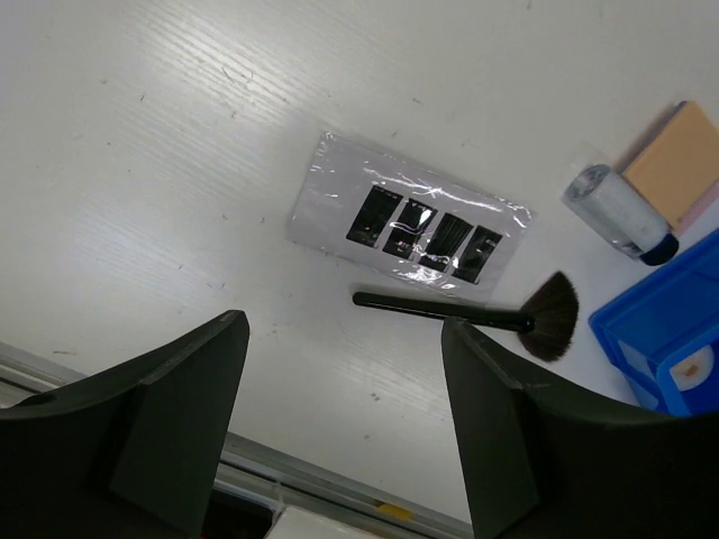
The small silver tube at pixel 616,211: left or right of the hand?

I'd say right.

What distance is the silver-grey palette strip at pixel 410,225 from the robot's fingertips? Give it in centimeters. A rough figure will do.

That's about 19 centimeters.

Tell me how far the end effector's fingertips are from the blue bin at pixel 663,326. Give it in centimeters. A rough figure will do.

About 29 centimeters straight-line.

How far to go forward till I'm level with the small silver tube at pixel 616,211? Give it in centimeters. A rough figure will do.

Around 15 centimeters to go.

